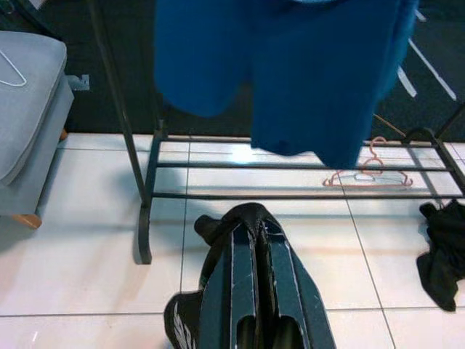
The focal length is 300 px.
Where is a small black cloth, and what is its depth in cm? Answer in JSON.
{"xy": [441, 267], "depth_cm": 88.2}
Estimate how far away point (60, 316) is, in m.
0.73
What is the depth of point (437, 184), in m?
1.14
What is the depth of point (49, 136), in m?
0.79
